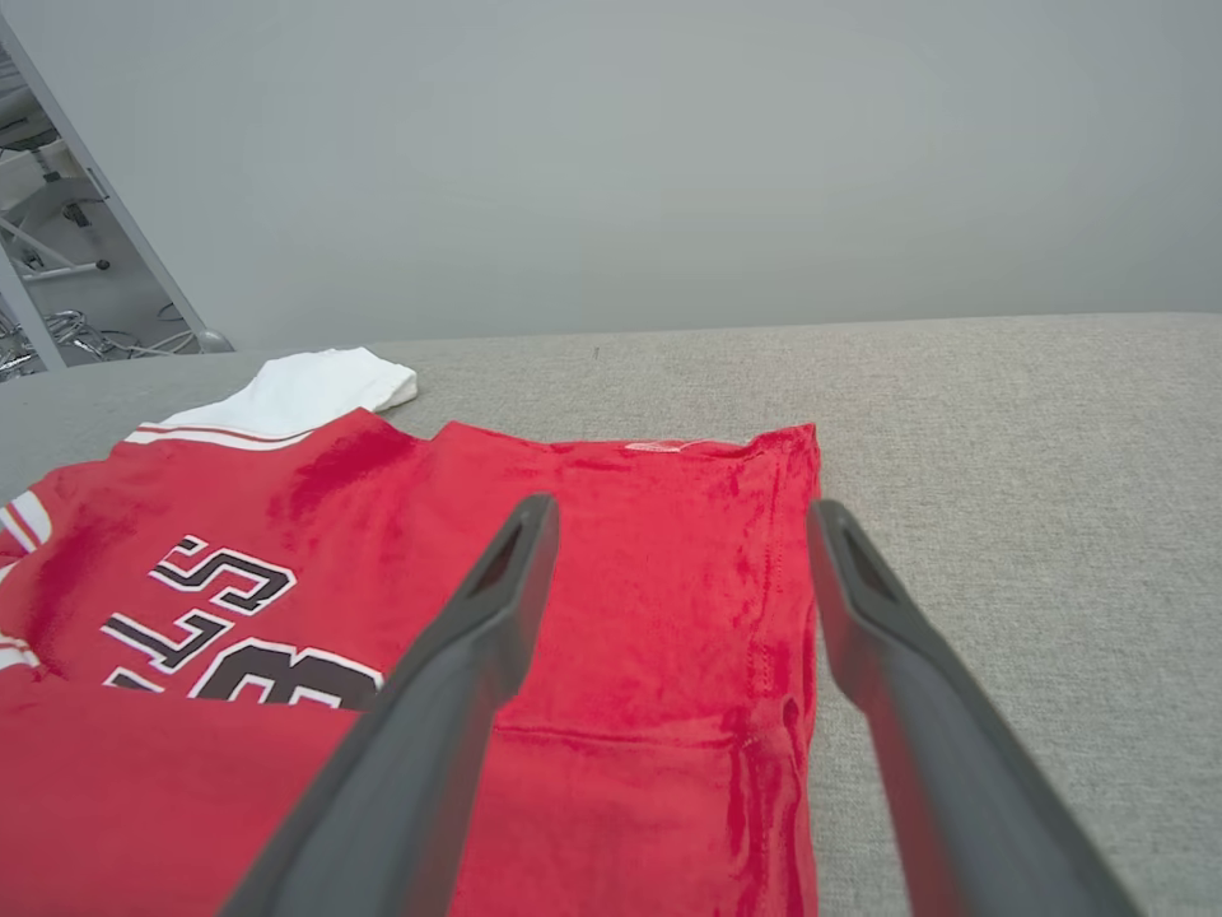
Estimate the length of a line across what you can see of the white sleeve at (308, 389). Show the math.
Physical span: about 12.9 cm
Endpoints: (187, 425), (396, 364)
Span in pixels = sqrt((396 - 187)^2 + (425 - 364)^2) = 218 px
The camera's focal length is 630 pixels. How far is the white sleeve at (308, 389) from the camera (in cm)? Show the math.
Distance from the camera = focal length * physical span / span in pixels = 630 * 12.9 / 218 = 37.3 cm
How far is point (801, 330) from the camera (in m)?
0.408
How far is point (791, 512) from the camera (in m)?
0.255
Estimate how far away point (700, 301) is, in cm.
61.2
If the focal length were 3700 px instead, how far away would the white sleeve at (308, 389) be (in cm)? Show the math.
Distance from the camera = focal length * physical span / span in pixels = 3700 * 12.9 / 218 = 218.9 cm
